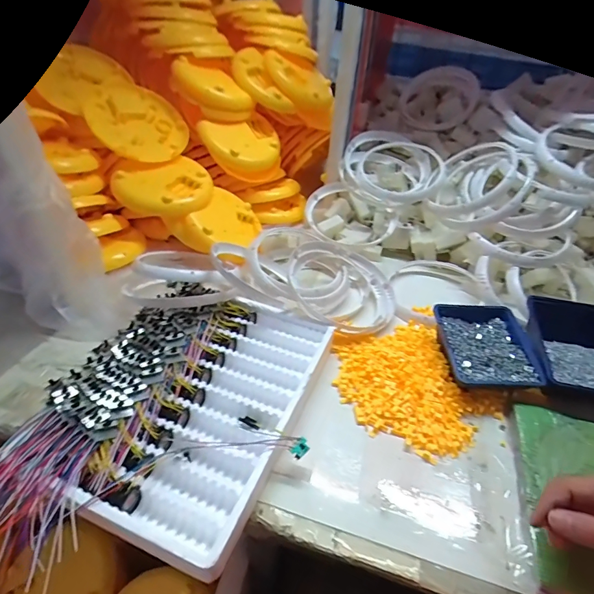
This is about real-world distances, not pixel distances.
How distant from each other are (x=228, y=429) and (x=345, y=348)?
0.219 m

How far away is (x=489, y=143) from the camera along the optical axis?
75.1cm

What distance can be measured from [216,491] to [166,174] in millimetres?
570

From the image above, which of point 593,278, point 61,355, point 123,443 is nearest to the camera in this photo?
point 123,443

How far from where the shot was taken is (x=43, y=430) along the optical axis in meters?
0.396

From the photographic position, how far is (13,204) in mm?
480

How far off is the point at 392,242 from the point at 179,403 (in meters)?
0.535

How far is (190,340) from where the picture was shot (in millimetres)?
529

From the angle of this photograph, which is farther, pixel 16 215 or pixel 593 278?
pixel 593 278

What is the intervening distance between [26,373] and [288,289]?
0.389 m

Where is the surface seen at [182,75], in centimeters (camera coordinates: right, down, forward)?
(-22.4, -43.3, 74.8)

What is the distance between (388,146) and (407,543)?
77.4 cm

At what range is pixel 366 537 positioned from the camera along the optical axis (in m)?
0.377

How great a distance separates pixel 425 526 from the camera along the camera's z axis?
1.276ft

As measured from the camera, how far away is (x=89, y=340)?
56.8 cm

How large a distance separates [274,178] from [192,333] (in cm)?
50.6

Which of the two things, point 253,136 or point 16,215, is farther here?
point 253,136

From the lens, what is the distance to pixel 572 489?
0.327 m

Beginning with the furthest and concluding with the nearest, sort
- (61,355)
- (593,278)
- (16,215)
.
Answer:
(593,278) > (61,355) > (16,215)

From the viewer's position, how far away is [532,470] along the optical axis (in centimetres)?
42.9

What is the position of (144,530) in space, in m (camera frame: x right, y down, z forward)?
(-0.133, 0.204, 0.334)

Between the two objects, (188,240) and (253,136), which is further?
(253,136)

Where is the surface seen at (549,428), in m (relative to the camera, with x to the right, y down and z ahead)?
(0.310, 0.161, 0.470)
